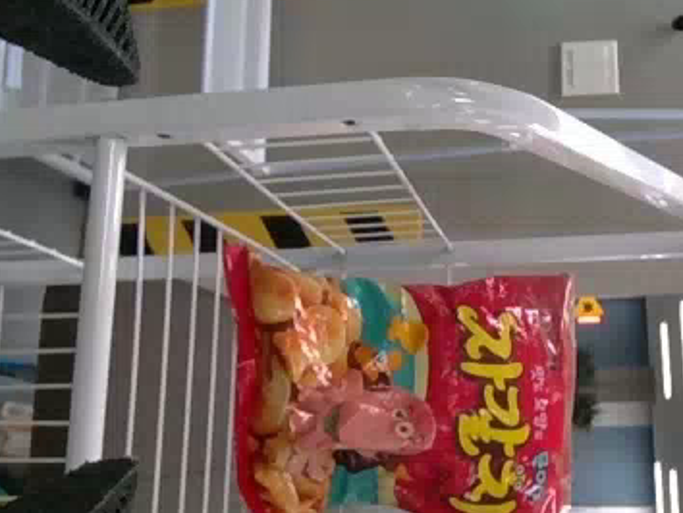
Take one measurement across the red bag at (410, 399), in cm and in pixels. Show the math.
True size: about 20.1 cm
Opposite edges: (238, 407), (571, 393)
Size in the image = sqrt((571 - 238)^2 + (407 - 393)^2) = 333 px
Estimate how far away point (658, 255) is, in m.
0.501
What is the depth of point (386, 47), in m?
1.711
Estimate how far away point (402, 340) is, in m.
0.430
